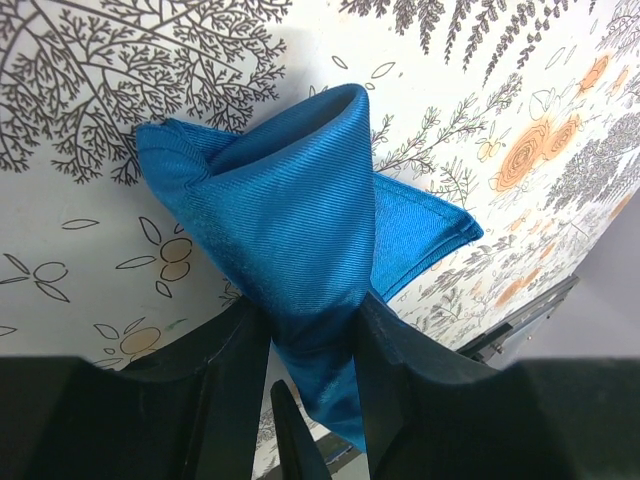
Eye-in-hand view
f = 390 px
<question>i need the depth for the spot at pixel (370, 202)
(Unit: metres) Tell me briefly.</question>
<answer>The depth of the spot at pixel (370, 202) is 0.112 metres.</answer>
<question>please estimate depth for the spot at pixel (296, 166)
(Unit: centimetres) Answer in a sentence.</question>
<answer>Along the camera's viewing axis, the spot at pixel (296, 166) is 9.0 centimetres out.</answer>
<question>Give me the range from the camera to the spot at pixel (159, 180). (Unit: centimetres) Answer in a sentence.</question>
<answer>The distance from the camera to the spot at pixel (159, 180) is 8.7 centimetres.</answer>
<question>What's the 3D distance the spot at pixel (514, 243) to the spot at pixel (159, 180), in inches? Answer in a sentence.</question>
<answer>Taking depth into account, the spot at pixel (514, 243) and the spot at pixel (159, 180) are 11.5 inches apart.</answer>
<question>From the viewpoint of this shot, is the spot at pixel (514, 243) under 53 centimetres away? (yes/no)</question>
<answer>yes</answer>
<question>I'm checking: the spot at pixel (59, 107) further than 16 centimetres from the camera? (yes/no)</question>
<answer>no</answer>
